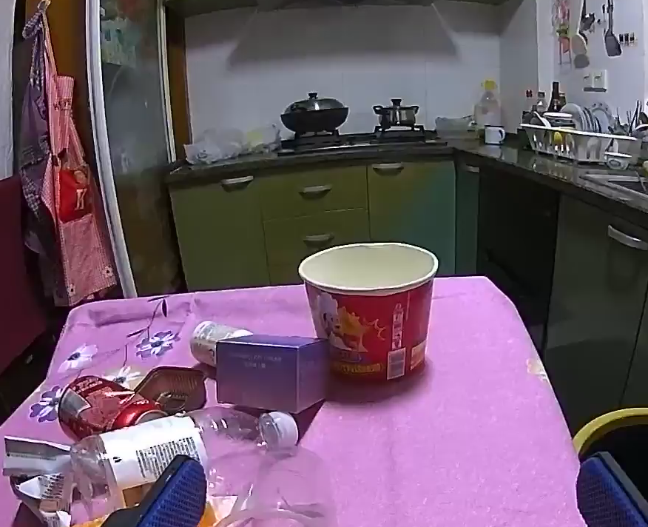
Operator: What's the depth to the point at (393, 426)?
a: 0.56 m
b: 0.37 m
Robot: b
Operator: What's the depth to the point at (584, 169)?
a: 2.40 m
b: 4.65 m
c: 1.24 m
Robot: c
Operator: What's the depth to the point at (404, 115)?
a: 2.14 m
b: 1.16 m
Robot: a
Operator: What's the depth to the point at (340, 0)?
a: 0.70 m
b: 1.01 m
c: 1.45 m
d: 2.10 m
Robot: d
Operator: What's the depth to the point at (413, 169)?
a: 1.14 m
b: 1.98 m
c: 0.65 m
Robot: b
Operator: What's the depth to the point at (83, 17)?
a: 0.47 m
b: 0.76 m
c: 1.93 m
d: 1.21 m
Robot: d
